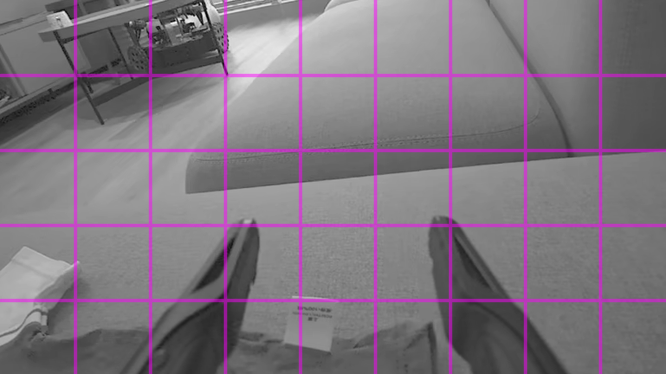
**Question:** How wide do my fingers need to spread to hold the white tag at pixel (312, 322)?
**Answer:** 3 cm

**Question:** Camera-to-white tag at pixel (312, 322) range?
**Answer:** 26 cm

